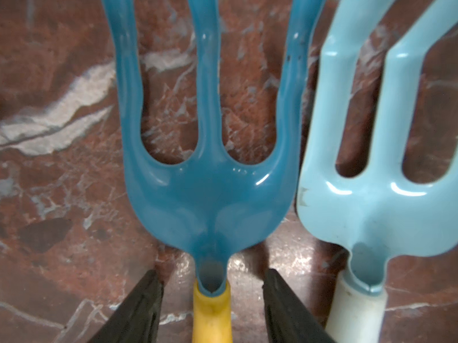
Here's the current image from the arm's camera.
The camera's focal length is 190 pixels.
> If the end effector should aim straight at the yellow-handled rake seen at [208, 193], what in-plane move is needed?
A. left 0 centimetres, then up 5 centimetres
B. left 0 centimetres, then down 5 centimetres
A
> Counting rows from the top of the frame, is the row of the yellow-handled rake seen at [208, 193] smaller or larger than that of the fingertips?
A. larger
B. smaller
B
